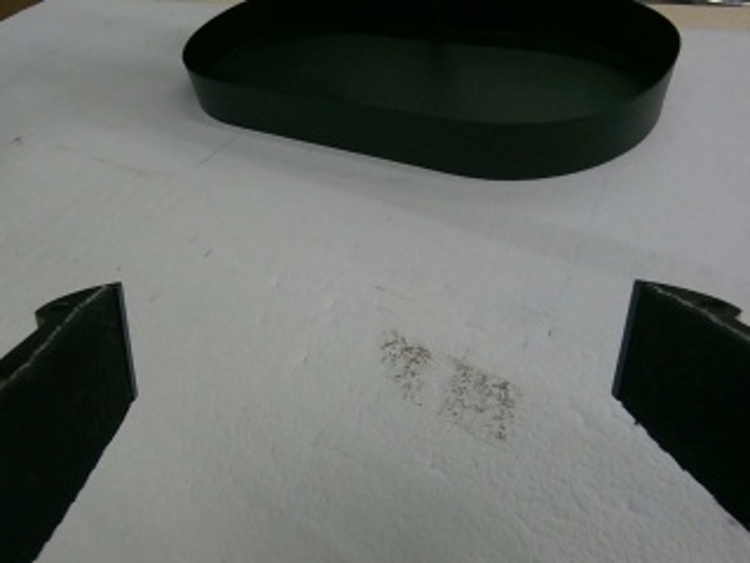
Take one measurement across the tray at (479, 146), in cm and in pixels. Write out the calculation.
Actual size ≈ 25.2 cm
Edges: (195, 90), (666, 90)
Size in pixels = 666 - 195 = 471 px
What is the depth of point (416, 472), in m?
0.153
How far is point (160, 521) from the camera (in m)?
0.156
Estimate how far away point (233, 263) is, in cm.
23.1
